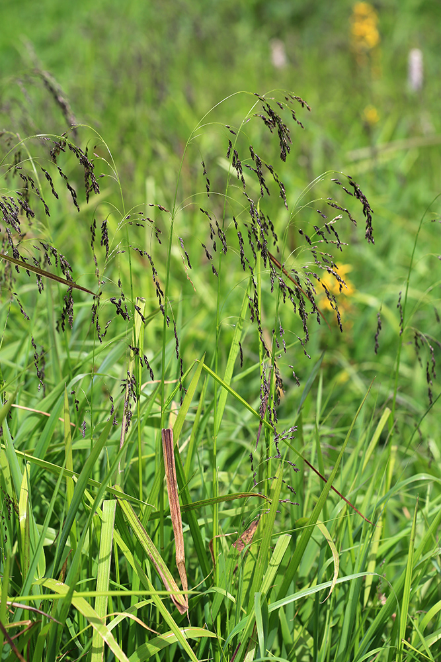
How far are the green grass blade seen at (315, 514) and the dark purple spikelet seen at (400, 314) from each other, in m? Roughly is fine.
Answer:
0.26 meters
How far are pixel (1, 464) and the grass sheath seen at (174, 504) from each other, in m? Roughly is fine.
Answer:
0.19 meters
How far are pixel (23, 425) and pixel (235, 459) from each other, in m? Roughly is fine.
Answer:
0.35 meters
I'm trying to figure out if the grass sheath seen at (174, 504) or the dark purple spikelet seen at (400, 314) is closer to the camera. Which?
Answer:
The grass sheath, it seems.
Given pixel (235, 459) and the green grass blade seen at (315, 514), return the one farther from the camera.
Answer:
Farther: pixel (235, 459)
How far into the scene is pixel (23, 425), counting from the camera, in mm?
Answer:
Close to 963 millimeters.
